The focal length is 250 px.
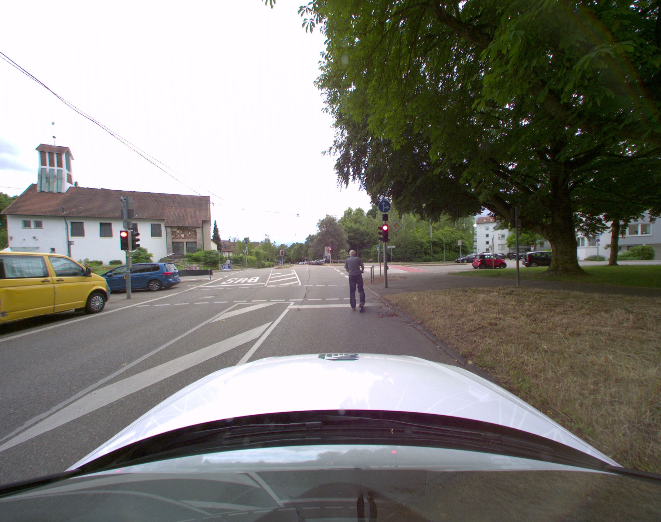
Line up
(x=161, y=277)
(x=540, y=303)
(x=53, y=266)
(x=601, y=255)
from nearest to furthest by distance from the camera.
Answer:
(x=540, y=303) → (x=53, y=266) → (x=161, y=277) → (x=601, y=255)

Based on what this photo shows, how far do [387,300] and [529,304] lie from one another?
3890 millimetres

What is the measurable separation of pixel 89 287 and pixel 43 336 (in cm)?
282

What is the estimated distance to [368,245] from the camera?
62570 millimetres

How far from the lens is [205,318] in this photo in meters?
6.61

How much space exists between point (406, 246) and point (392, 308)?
38.3m

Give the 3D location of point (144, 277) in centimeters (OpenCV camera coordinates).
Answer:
(-1059, 97, 1371)

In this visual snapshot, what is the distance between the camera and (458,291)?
8132 mm

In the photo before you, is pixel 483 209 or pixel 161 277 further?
pixel 483 209

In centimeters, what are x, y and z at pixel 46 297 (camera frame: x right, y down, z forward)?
(-757, 97, 650)

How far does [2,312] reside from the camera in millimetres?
5546

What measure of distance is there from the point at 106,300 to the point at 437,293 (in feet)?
36.4

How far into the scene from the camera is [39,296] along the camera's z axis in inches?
249

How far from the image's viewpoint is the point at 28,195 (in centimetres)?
3771

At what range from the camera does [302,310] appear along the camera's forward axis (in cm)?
746

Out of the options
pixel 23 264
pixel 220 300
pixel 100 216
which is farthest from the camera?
pixel 100 216

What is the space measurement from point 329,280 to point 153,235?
167 ft

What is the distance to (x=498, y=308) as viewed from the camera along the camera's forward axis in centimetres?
536

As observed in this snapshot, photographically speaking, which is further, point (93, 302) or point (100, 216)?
point (100, 216)

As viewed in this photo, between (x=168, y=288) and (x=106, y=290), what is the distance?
275 inches

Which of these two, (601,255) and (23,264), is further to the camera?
(601,255)

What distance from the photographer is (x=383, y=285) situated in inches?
524

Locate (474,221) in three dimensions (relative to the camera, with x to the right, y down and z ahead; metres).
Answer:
(31.14, -8.32, 55.32)
